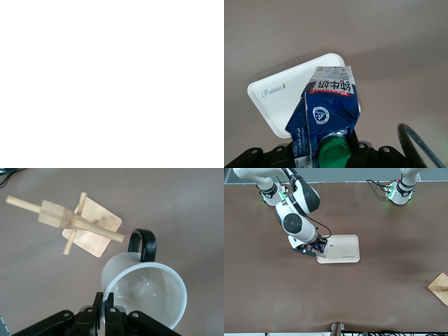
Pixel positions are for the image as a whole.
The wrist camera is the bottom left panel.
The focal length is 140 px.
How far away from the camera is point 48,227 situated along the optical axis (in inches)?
19.14

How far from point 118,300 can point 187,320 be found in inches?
18.88

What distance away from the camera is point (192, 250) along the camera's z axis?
505mm

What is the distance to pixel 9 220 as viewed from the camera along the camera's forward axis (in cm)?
48.1

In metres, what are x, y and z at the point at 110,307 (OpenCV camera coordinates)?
(-0.002, 0.049, 0.124)

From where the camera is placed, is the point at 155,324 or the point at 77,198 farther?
the point at 77,198

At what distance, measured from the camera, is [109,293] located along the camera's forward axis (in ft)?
0.46

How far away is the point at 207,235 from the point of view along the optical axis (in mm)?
498

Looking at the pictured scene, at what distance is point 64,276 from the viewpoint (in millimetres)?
512

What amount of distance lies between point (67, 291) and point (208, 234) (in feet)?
1.87

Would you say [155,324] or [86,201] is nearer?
[155,324]

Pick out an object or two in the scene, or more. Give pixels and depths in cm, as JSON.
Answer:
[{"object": "rack", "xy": [80, 224], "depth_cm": 17.8}, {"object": "cup", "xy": [146, 290], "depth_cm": 21.5}]

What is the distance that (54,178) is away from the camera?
0.46m

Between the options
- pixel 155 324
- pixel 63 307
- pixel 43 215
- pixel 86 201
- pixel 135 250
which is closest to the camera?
pixel 155 324

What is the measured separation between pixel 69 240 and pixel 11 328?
0.53 m

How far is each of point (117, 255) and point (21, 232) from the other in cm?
44.7

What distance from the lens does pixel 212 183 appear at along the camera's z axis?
1.549 ft

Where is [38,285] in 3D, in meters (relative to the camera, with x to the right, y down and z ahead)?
(-0.285, 0.124, 0.515)
